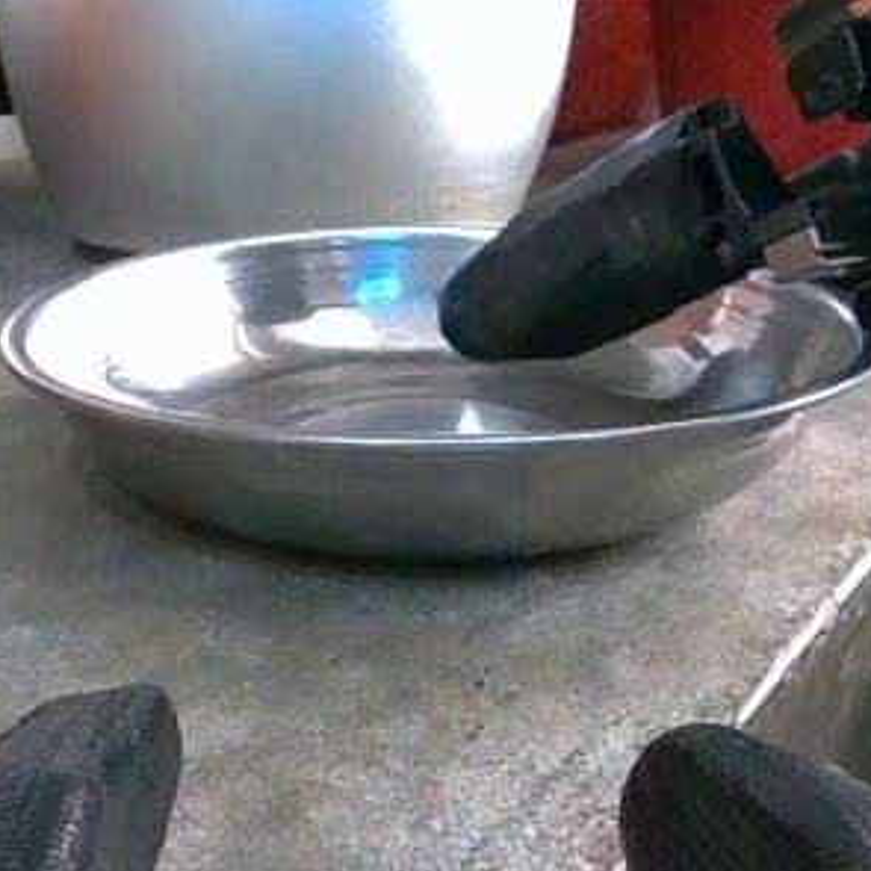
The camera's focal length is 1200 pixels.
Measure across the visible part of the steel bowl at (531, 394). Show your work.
True span ≈ 12.5 cm
Edge pixels: (45, 394), (837, 394)
Span in pixels = 837 - 45 = 792 px
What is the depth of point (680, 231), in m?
0.222
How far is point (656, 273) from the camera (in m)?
0.231
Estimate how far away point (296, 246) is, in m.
0.294
